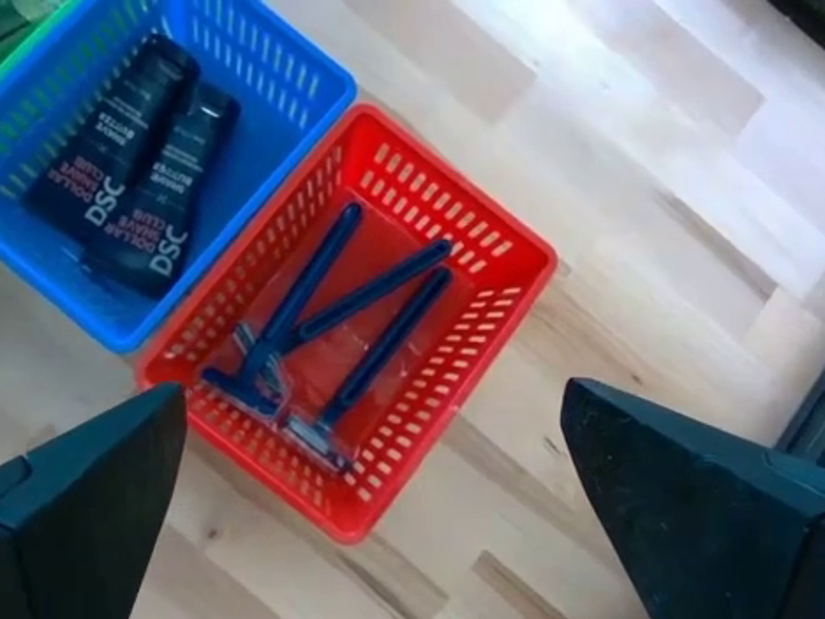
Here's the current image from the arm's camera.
Q: Determine the axial distance between the fingertips and the blue bin at pixel (x=20, y=194). I need it in m.
A: around 0.182m
Q: tool tip to the red bin at pixel (x=432, y=392), distance please
I need it in m.
A: around 0.154m
Q: Q: lateral offset of the blue bin at pixel (x=20, y=194) from the end effector's fingertips. I need it in m.
A: left: 0.163m
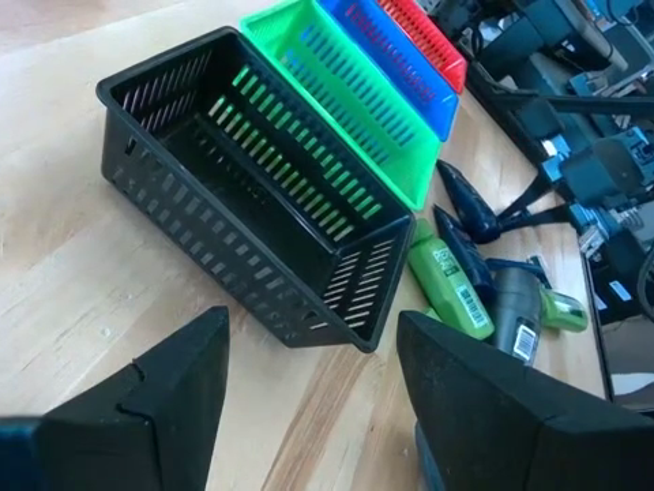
Q: Determine the axial distance between the fingertips and the black bin at pixel (x=243, y=205). I need it in m.
A: around 0.168m
Q: Q: lateral offset of the black bin at pixel (x=243, y=205) from the end effector's fingertips. I need it in m.
A: left: 0.030m
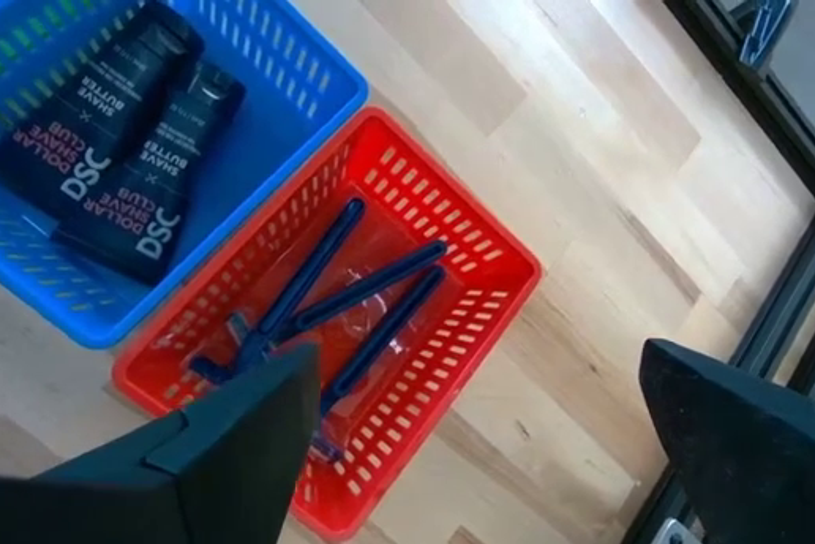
Q: Determine the axial distance between the fingertips and the blue bin at pixel (x=266, y=146). I need it in m.
A: around 0.173m
Q: Q: lateral offset of the red bin at pixel (x=414, y=380) from the end effector's fingertips. I need it in m.
A: left: 0.027m
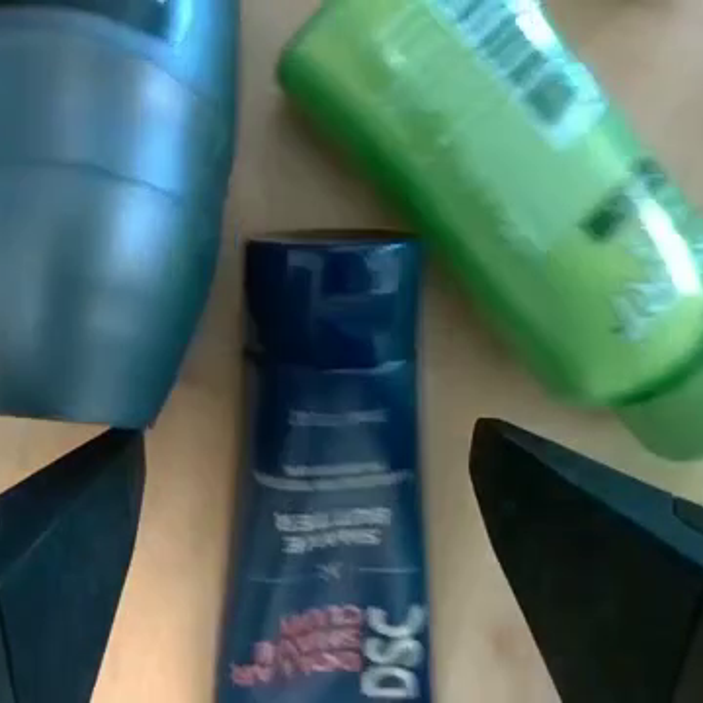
Q: Q: lateral offset of the grey tube at pixel (x=73, y=215) from the end effector's fingertips. I need it in m.
A: left: 0.034m
